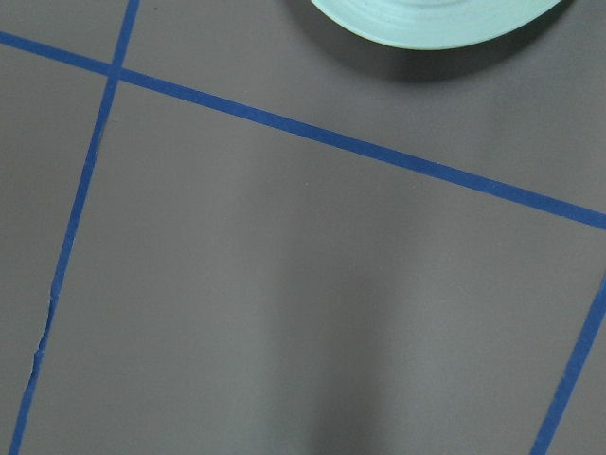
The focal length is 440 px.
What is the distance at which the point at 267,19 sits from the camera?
332 millimetres

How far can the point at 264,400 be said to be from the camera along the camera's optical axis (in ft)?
1.152

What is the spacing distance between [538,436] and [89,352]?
14.33 inches

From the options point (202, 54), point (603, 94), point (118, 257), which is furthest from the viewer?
point (118, 257)

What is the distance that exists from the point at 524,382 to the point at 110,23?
42.4 cm

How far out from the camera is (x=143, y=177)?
0.361 metres

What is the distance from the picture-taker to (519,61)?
0.299 meters

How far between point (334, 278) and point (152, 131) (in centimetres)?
18.9

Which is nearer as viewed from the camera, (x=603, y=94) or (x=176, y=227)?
(x=603, y=94)

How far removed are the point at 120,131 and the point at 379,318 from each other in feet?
0.848

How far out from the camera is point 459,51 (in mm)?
306

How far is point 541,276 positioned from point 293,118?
211mm

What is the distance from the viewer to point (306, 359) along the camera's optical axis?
0.342 metres

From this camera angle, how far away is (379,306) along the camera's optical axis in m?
0.329

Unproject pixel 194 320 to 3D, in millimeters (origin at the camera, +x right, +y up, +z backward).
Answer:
(-89, -78, -359)

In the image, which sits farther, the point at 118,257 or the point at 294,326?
the point at 118,257

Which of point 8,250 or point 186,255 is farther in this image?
point 8,250

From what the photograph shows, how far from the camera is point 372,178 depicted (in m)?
0.324

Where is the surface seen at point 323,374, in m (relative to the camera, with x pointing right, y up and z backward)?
(0.016, -0.116, -0.340)

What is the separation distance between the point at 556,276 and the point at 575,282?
0.013 metres

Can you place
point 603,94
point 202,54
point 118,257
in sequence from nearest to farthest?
point 603,94, point 202,54, point 118,257

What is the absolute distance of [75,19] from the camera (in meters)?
0.365

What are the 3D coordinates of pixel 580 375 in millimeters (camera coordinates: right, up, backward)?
(194, -105, -304)
